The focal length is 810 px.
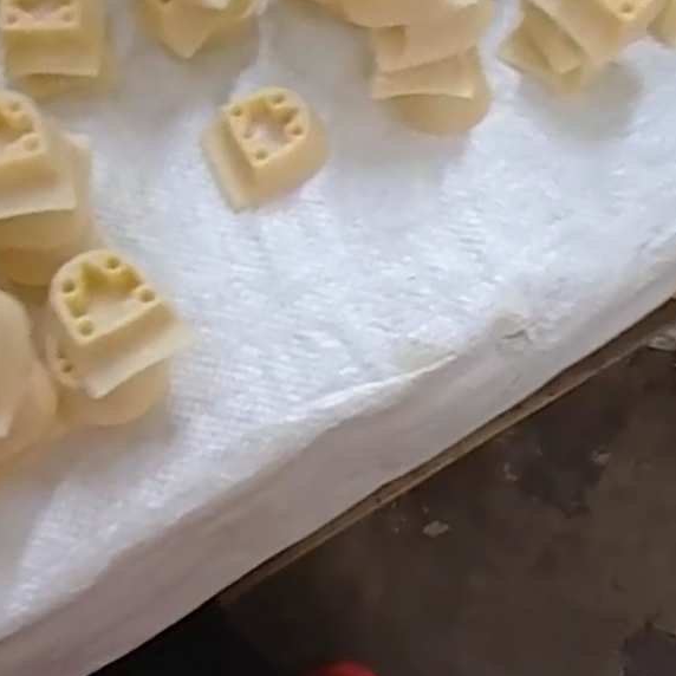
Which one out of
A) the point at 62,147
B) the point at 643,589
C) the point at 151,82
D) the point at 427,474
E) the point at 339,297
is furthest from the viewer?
the point at 643,589

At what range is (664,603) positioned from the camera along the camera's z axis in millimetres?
947

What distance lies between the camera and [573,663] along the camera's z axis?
3.048 feet

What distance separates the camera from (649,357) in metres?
1.045

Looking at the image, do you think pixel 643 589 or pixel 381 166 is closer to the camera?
pixel 381 166

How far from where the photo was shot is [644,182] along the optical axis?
0.323 metres

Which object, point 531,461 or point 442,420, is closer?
point 442,420

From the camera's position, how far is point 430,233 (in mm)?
316

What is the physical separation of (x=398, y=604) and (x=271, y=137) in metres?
0.733

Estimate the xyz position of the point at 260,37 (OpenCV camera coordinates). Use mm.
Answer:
(-32, -125, 348)

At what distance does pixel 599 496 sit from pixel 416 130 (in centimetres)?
77.4

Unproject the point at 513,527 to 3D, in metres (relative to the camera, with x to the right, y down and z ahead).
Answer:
(0.215, 0.233, 0.979)

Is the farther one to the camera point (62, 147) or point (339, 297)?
point (339, 297)

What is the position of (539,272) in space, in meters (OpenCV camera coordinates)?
(0.077, -0.025, 0.311)

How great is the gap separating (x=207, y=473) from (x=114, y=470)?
0.033m

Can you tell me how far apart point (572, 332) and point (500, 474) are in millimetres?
702

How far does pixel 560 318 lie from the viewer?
0.317m

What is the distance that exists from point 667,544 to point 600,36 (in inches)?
31.85

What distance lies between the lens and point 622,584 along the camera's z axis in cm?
95.7

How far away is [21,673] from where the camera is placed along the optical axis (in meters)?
0.288

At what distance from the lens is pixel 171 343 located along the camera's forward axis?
266mm

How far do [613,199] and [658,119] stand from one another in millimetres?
41

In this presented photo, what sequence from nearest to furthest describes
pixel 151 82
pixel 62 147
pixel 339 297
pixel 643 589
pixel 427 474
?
1. pixel 62 147
2. pixel 339 297
3. pixel 151 82
4. pixel 427 474
5. pixel 643 589
